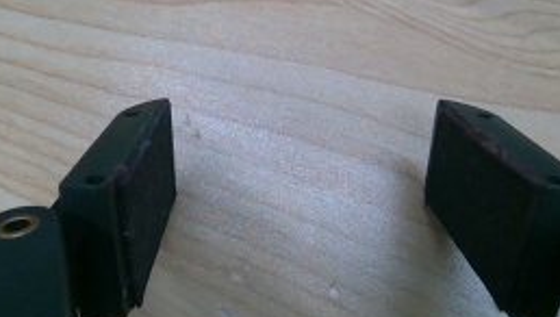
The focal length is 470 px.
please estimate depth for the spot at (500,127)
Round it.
9 centimetres.

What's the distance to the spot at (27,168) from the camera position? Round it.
12 centimetres.

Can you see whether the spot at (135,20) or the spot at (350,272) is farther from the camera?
The spot at (135,20).

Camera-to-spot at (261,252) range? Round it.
11 centimetres.

